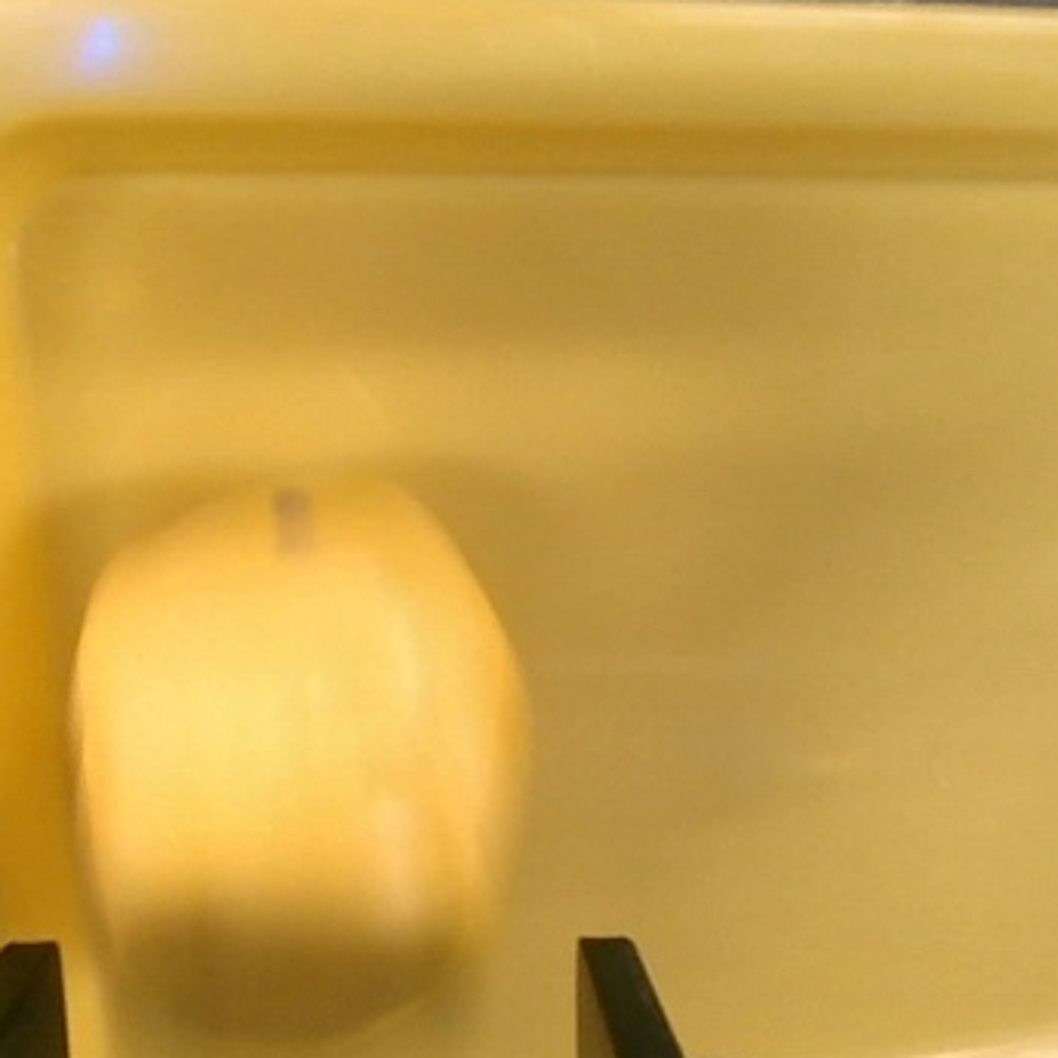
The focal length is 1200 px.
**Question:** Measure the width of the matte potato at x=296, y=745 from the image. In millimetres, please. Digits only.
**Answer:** 61

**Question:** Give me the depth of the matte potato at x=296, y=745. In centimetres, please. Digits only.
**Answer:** 15.5

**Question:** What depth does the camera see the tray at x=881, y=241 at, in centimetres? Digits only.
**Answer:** 18.0

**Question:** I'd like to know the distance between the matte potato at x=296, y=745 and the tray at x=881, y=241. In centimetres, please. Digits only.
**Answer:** 11.6

